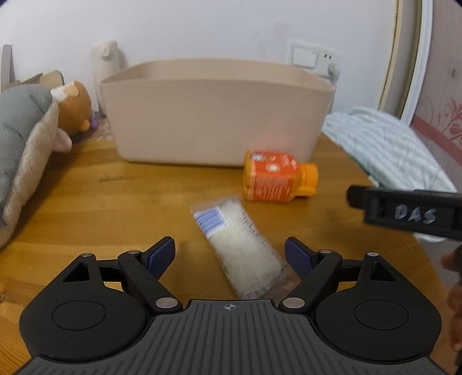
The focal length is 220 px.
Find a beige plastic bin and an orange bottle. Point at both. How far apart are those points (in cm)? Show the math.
Beige plastic bin: pixel (216, 115), depth ≈ 21.9 cm
Orange bottle: pixel (274, 176), depth ≈ 21.1 cm
Difference across the image ≈ 8.7 cm
Depth difference = 21.9 - 21.1 = 0.8 cm
Total distance = √(difference across the image² + depth difference²) = √(8.7² + 0.8²) = 8.7 cm
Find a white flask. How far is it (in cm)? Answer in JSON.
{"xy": [105, 69], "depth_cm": 35.6}
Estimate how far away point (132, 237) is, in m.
0.19
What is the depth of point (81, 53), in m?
0.35
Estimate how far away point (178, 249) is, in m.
0.18
